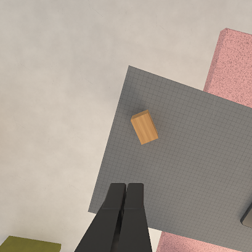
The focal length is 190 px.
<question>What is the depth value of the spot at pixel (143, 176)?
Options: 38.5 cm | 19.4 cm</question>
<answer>38.5 cm</answer>
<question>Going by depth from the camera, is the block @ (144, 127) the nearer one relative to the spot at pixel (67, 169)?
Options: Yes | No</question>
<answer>Yes</answer>
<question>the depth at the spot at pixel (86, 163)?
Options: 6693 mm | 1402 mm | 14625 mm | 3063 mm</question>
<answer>1402 mm</answer>
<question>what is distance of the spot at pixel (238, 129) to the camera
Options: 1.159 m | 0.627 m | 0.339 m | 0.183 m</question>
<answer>0.339 m</answer>
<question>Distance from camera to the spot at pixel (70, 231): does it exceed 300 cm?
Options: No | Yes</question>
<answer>No</answer>
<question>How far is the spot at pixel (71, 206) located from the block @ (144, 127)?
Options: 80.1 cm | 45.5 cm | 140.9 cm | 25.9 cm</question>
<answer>140.9 cm</answer>
